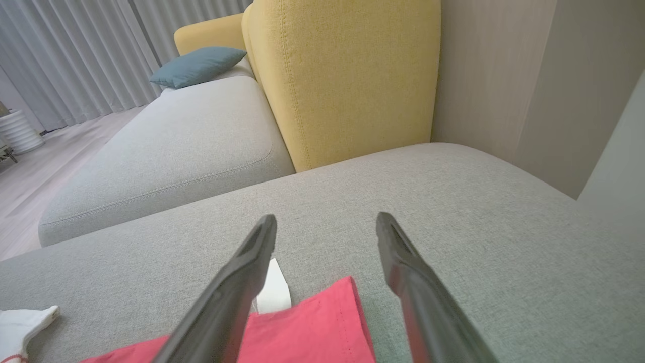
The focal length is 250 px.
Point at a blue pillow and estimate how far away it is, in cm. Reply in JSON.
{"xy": [191, 69], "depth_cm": 134.1}
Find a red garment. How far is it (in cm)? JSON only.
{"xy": [316, 331], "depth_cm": 17.0}
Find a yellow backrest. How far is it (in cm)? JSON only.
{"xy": [343, 54], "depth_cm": 39.4}
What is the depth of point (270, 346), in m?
0.171
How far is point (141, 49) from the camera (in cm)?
277.5
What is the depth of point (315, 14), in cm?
35.8
